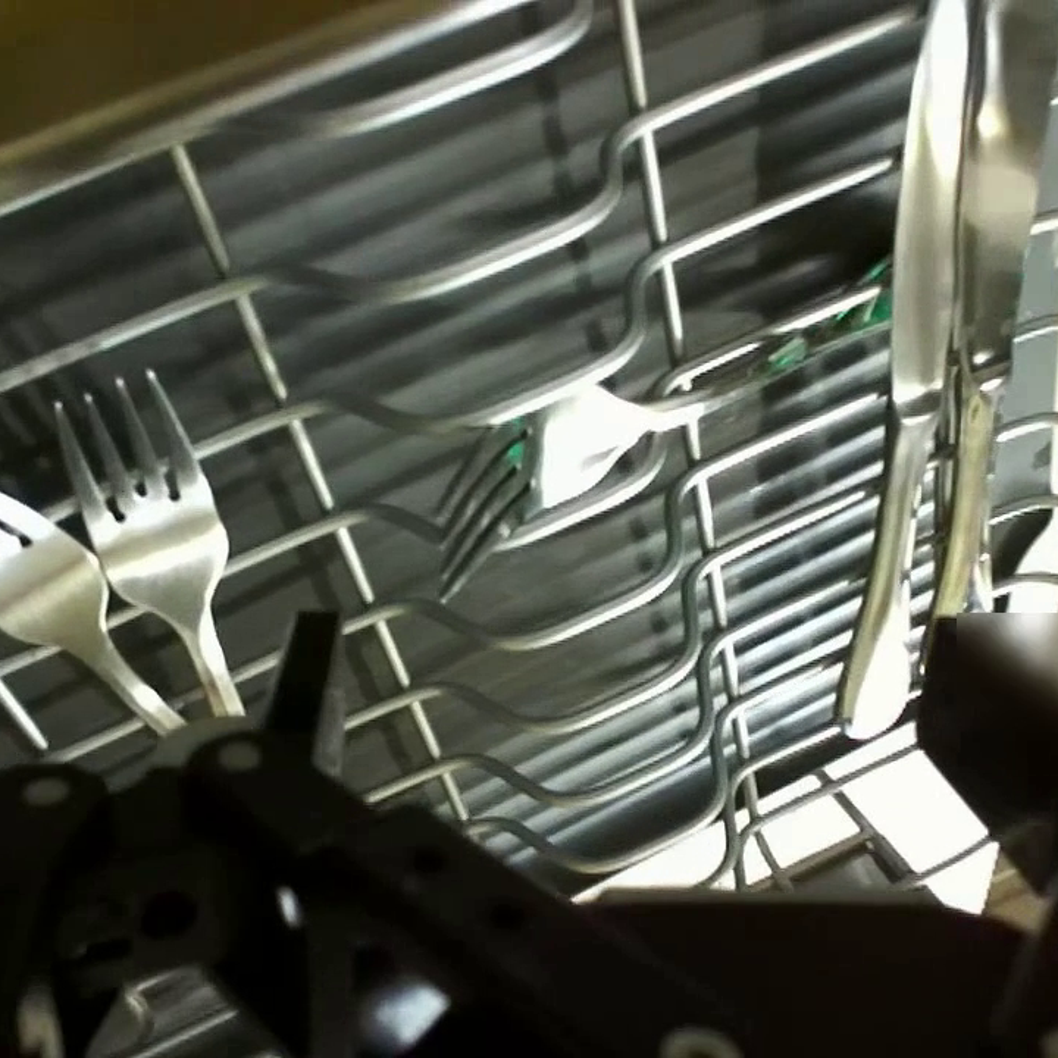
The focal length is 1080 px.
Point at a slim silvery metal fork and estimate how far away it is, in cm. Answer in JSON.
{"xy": [152, 519], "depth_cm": 23.1}
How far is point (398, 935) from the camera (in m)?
0.084
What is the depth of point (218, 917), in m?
0.116
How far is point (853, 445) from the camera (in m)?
0.295
